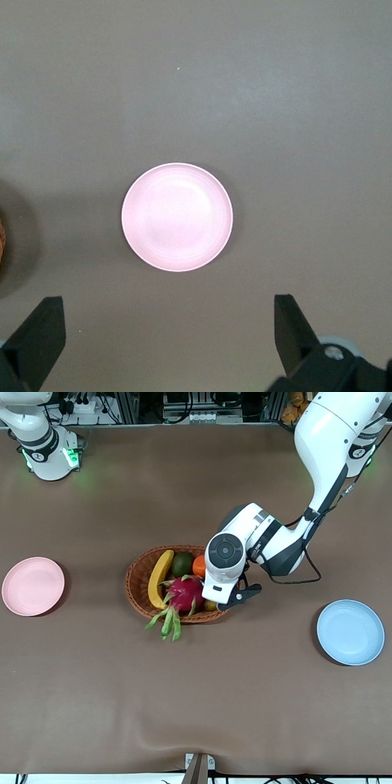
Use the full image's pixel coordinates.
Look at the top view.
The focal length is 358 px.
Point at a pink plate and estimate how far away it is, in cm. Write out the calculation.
Location: (177, 217)
Edge pixels: (121, 217), (232, 217)
Apparent span = 232 - 121 = 111 px
Physical span ~ 20.0 cm
Depth = focal length * physical span / apparent span = 358 * 20.0 / 111 = 64.5 cm
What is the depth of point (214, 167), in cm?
65.3
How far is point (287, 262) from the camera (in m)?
0.67
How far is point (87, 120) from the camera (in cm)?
64.7
